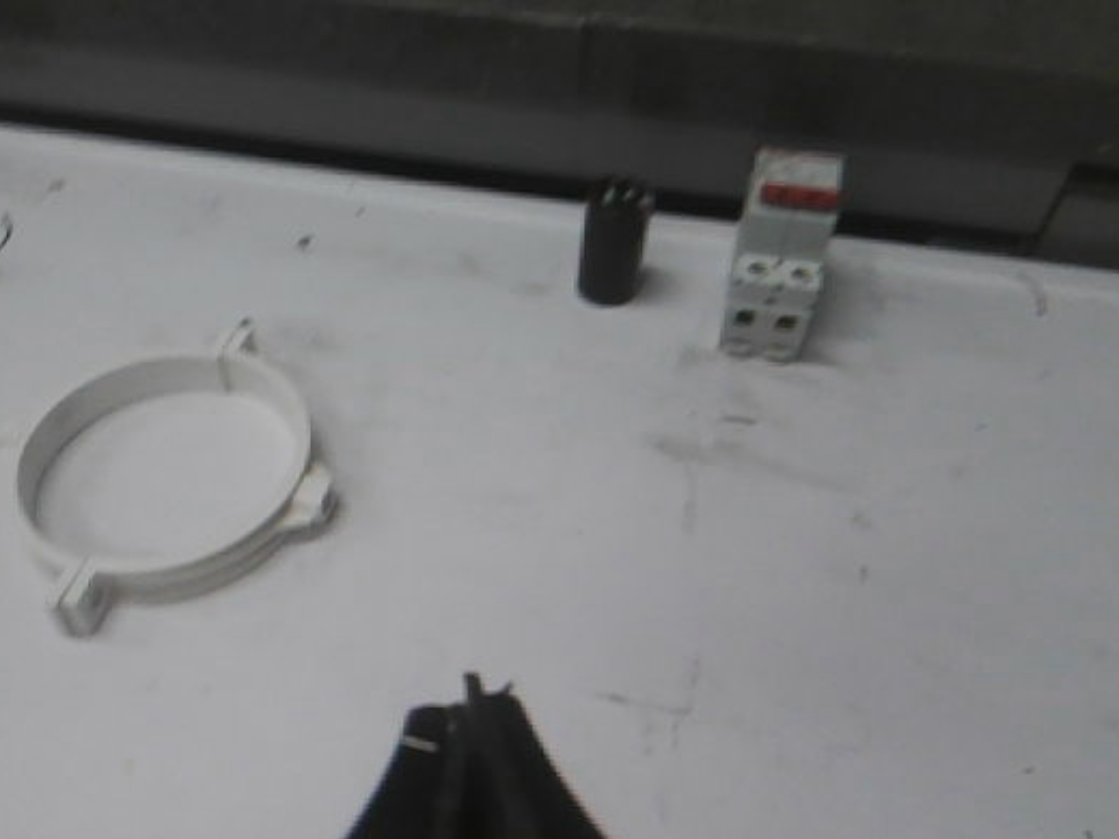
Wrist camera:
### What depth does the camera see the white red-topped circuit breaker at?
44.0 centimetres

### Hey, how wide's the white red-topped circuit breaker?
3.6 centimetres

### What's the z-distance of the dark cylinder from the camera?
46.9 centimetres

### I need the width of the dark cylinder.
2.7 centimetres

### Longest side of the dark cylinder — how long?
5.6 centimetres

